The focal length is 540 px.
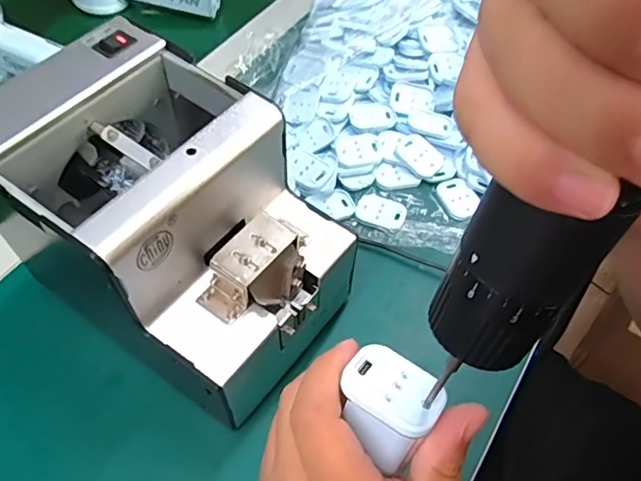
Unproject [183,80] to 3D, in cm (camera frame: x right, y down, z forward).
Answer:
(-7.8, -9.1, 33.0)

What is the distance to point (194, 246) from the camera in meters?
0.32

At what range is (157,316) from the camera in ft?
0.96

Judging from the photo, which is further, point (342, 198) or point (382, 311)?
point (342, 198)

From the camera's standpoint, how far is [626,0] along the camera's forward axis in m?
0.09

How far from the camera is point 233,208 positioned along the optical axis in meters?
0.33

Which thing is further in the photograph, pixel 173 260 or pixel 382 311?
pixel 382 311

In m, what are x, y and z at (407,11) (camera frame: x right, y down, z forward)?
(0.083, -0.214, 0.534)

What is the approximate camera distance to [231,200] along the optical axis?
1.095ft

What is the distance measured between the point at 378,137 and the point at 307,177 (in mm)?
74

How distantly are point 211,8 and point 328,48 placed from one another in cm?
15.4

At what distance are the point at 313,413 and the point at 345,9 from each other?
44.7 cm

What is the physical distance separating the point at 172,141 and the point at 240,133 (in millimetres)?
97

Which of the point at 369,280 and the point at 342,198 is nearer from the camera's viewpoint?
the point at 369,280

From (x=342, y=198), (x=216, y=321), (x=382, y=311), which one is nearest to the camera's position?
(x=216, y=321)

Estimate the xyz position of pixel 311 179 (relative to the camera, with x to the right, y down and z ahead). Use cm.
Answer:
(-0.6, -4.8, 44.8)

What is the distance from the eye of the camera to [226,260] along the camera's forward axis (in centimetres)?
29.0

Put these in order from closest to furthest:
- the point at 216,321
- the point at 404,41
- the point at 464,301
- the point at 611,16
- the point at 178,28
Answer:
the point at 611,16
the point at 464,301
the point at 216,321
the point at 404,41
the point at 178,28

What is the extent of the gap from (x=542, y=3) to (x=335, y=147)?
37.3cm

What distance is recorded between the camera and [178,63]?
323mm

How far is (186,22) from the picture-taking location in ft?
2.03

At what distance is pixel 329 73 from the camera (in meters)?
0.51

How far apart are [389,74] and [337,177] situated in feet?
0.40
